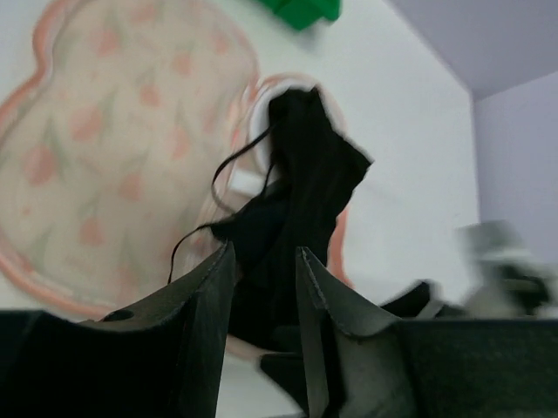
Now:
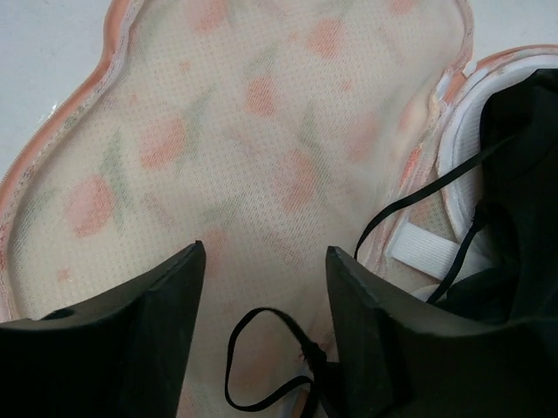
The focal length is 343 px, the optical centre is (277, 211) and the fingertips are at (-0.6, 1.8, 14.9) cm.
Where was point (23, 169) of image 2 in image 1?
out of view
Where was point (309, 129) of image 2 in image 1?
[181, 115]
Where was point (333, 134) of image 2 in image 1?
[194, 118]
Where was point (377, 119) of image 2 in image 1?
[215, 111]
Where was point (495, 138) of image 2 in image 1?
[275, 120]
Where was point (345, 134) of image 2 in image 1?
[201, 118]
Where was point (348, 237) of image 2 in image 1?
[208, 174]
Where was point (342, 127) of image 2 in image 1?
[198, 114]
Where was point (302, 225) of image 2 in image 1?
[183, 167]
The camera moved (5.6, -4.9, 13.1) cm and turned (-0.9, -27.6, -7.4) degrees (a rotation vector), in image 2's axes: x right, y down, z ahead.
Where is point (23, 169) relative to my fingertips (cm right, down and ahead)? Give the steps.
Match in image 1: out of view, so can't triangulate
Estimated depth: about 15.7 cm
Right of the camera: about -11.9 cm
Down from the camera: about -2.0 cm
From the fingertips = (right, down, depth) - fingertips = (-11.9, -2.0, 15.7) - (-0.6, 1.8, 14.9) = (-11.3, -3.8, 0.8) cm
Is that point where the fingertips would close? no
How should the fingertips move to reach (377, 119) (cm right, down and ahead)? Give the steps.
Match in image 1: (215, 111)
Lens distortion: small, but the point shifts too little to triangulate reliably
Estimated depth: about 17.6 cm
Right of the camera = (x - centre x) * depth / focal length = (377 - 277) * 17.6 / 343 = 5.1 cm
Down from the camera = (y - centre y) * depth / focal length = (119 - 211) * 17.6 / 343 = -4.7 cm
From the fingertips = (right, down, depth) - fingertips = (5.1, -4.7, 17.6) - (-0.6, 1.8, 14.9) = (5.7, -6.5, 2.7) cm
Is that point where the fingertips would close? no
